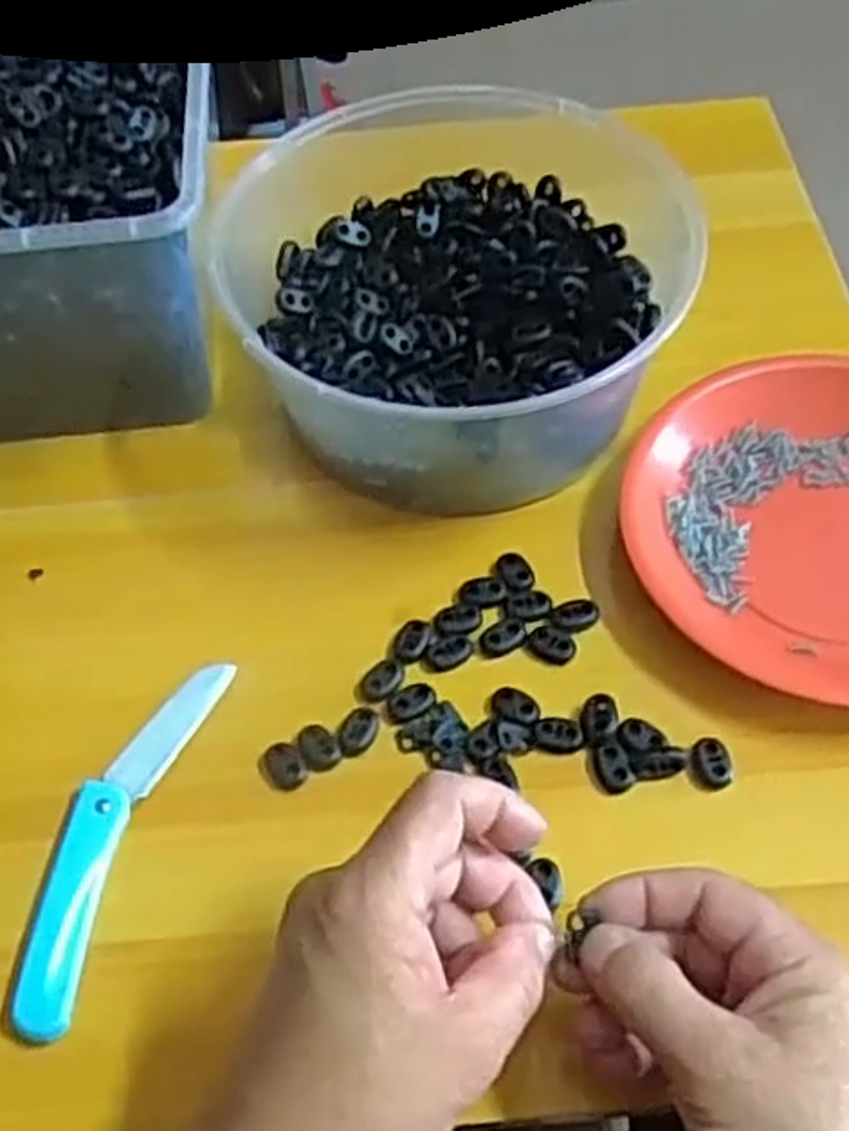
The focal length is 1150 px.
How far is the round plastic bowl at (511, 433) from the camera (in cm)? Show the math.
Edge pixels: (206, 267), (708, 267)
True size across the line of sight ≈ 24.9 cm
Size in the image = 708 - 206 = 502 px
Distance = focal length × true size / size in the image = 1150 × 24.9 / 502 = 57.0 cm
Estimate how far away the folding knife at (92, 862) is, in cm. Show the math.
Edge pixels: (200, 669), (21, 1043)
True size across the line of sight ≈ 16.9 cm
Size in the image = √((200 - 21)² + (1043 - 669)²) = 415 px
Distance = focal length × true size / size in the image = 1150 × 16.9 / 415 = 46.8 cm
